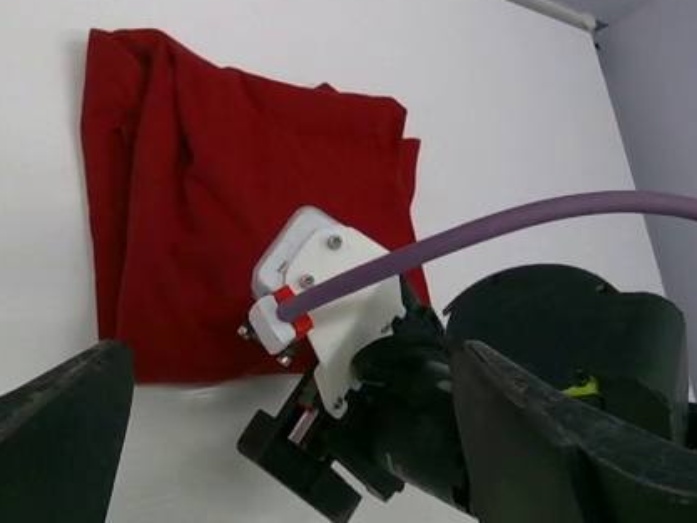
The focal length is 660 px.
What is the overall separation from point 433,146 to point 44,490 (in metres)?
0.52

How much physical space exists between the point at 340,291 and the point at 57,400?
138 millimetres

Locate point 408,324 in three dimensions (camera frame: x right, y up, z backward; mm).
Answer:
(26, -29, -294)

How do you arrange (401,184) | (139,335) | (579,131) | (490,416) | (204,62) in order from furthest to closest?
(579,131)
(401,184)
(204,62)
(139,335)
(490,416)

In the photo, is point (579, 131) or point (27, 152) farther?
point (579, 131)

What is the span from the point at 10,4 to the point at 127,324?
21.0cm

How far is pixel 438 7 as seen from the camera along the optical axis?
65.4 cm

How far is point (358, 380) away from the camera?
0.933ft

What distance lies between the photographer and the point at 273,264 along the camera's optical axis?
0.25 m

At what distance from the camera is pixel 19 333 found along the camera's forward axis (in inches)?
13.09

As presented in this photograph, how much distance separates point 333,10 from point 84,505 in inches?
20.17

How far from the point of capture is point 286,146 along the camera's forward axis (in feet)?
1.44

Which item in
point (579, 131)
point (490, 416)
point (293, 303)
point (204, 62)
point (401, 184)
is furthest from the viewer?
point (579, 131)

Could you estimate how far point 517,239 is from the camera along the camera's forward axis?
61.9 cm

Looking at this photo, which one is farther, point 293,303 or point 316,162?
point 316,162

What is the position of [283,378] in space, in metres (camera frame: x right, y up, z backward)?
(-0.043, -0.076, -0.422)

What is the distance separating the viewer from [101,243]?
36.7 cm

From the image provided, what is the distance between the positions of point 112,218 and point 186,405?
11.7 centimetres

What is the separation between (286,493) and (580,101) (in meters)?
0.59

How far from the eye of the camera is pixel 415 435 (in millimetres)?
271

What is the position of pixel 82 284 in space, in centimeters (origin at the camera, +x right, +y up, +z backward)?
(-15.0, -1.3, -36.1)

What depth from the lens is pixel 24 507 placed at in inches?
3.61

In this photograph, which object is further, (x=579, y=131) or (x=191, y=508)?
(x=579, y=131)
